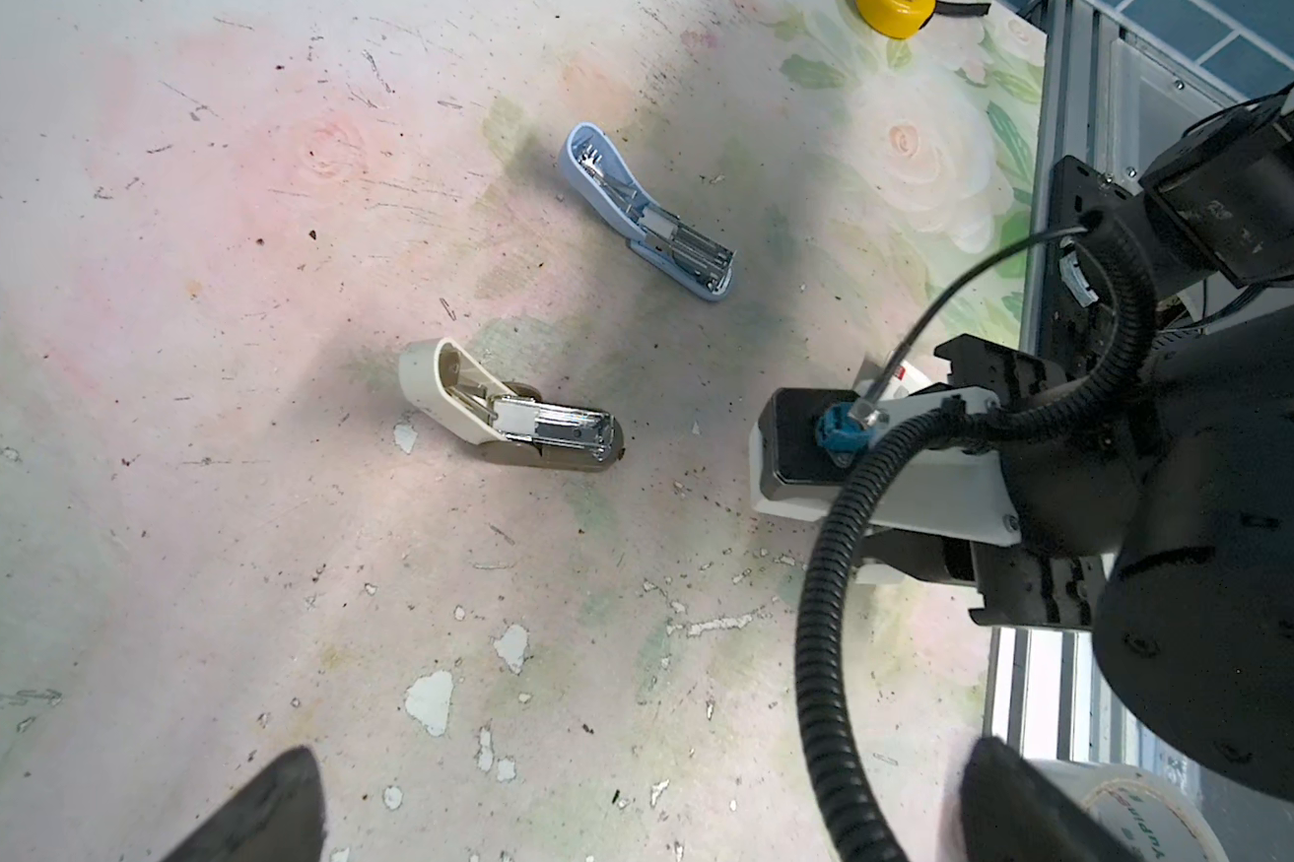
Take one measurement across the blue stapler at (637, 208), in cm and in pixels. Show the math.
Real size: about 11.0 cm
Opposite edges: (567, 143), (727, 292)
Size in the image = sqrt((727 - 567)^2 + (292 - 143)^2) = 219 px
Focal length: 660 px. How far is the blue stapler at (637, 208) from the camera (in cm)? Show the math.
Depth = focal length * real size / size in the image = 660 * 11.0 / 219 = 33.2 cm
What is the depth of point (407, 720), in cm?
25.0
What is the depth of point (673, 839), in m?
0.264
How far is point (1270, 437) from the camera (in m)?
0.151
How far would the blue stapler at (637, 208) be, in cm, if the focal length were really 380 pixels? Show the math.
Depth = focal length * real size / size in the image = 380 * 11.0 / 219 = 19.1 cm
